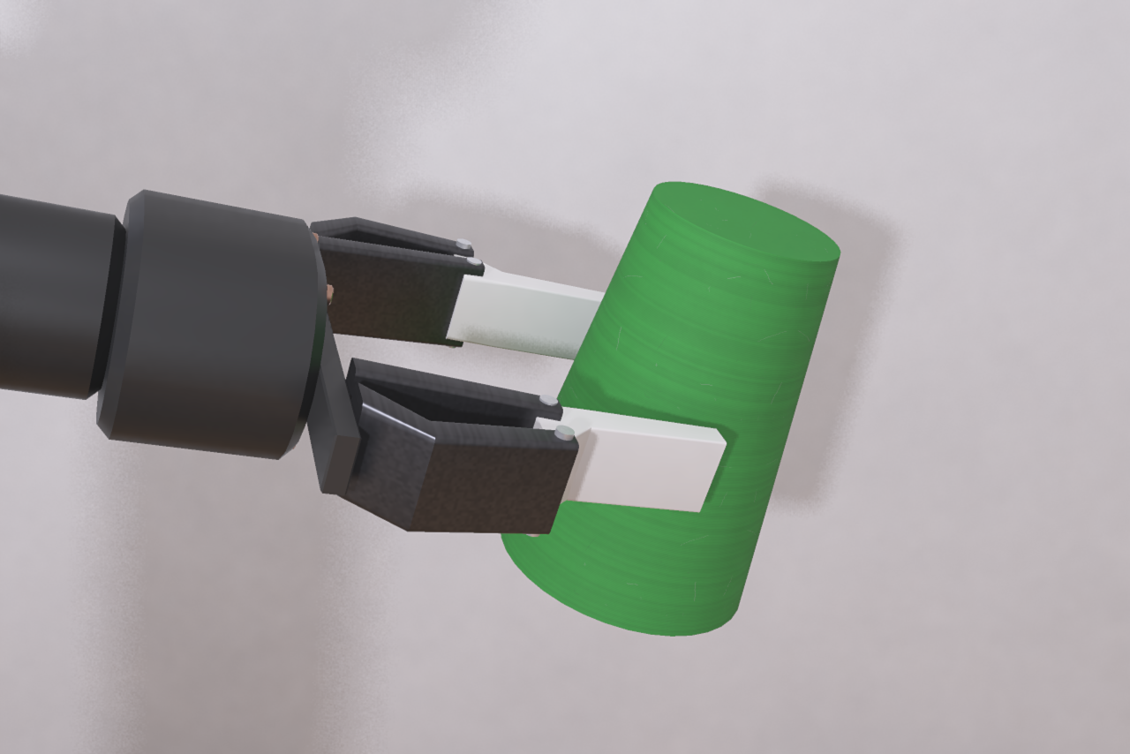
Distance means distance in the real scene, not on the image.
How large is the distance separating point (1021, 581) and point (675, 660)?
7.06 inches

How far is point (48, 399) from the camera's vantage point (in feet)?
1.999

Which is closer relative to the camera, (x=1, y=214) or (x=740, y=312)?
(x=1, y=214)

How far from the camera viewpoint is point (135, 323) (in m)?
0.290

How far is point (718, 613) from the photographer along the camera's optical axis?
1.235 ft

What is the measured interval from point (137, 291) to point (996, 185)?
41.2cm

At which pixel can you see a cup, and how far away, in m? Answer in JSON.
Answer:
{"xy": [696, 358], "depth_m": 0.342}

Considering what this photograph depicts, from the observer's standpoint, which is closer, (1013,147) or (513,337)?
(513,337)

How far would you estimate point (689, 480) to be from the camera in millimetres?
334

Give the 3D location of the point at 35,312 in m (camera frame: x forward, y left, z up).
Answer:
(0.294, 0.119, 0.015)

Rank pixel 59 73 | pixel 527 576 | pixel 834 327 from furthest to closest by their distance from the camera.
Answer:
1. pixel 834 327
2. pixel 59 73
3. pixel 527 576

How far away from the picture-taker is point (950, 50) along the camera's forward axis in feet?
1.824

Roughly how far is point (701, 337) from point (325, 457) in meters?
0.106

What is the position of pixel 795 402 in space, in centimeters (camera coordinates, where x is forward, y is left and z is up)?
(36.4, -6.4, -0.7)

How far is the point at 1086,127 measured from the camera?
0.570 m

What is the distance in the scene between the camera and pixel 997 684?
0.685 metres

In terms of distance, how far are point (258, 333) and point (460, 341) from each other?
104 mm

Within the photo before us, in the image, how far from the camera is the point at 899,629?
2.199ft
